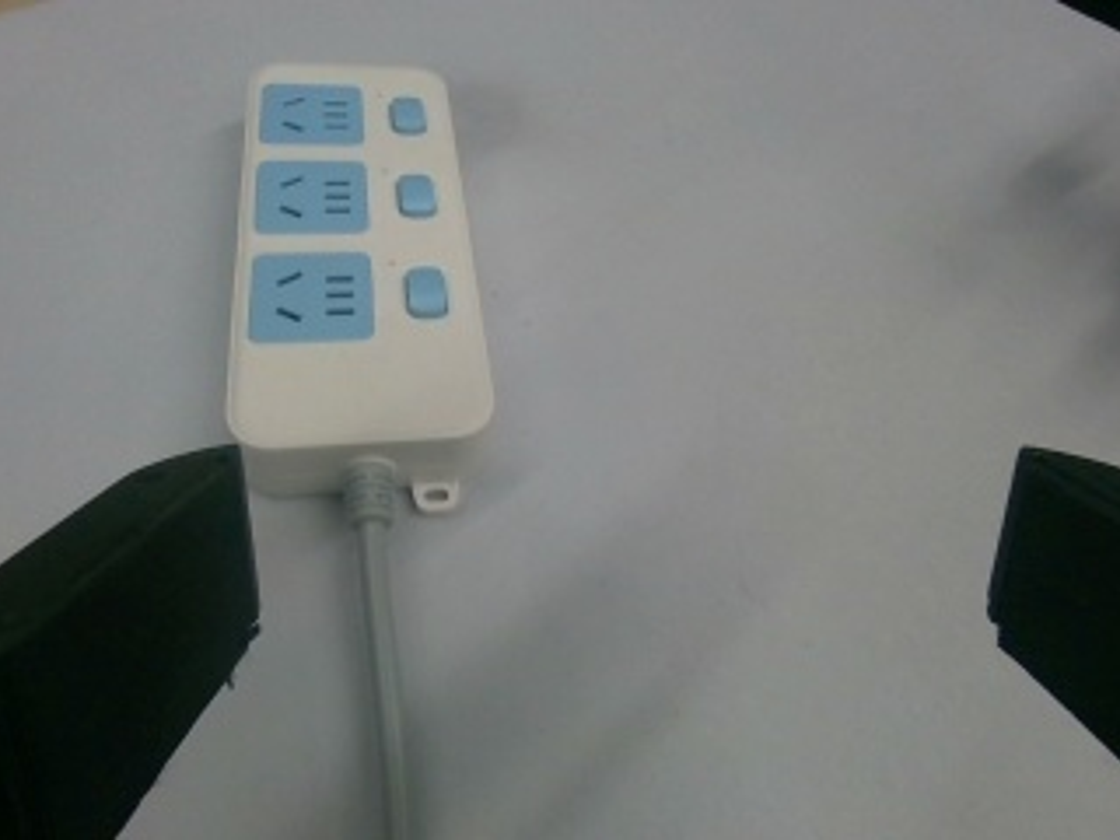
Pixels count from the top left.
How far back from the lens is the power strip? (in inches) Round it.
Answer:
9
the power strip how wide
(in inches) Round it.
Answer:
3
